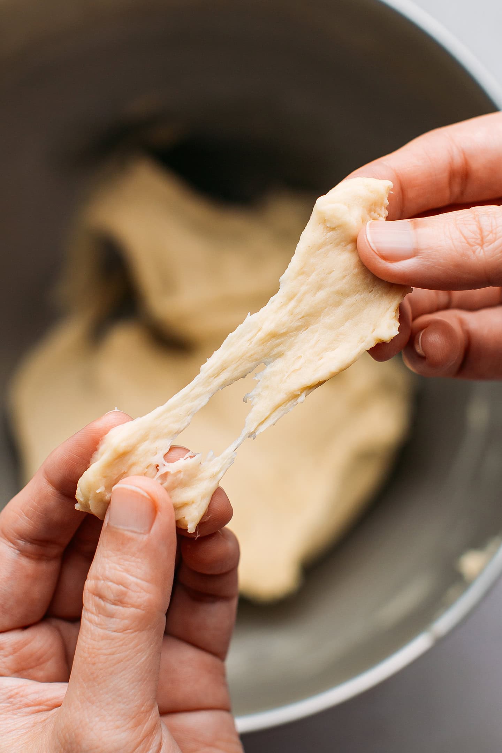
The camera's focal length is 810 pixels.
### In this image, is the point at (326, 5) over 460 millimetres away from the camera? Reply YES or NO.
NO

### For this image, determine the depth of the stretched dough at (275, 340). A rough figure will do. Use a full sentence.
Relative to the camera, the stretched dough at (275, 340) sits at a depth of 195 millimetres.

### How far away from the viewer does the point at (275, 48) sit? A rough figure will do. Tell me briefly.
The point at (275, 48) sits 280 millimetres from the camera.

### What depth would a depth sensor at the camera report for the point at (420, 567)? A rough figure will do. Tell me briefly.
The point at (420, 567) sits 287 millimetres from the camera.

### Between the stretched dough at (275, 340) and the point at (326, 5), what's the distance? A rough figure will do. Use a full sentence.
The Euclidean distance from the stretched dough at (275, 340) to the point at (326, 5) measures 127 millimetres.

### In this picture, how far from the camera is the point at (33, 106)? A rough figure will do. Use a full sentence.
The range from the camera to the point at (33, 106) is 290 millimetres.

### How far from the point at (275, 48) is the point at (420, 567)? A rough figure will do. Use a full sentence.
The direct distance between the point at (420, 567) and the point at (275, 48) works out to 189 millimetres.

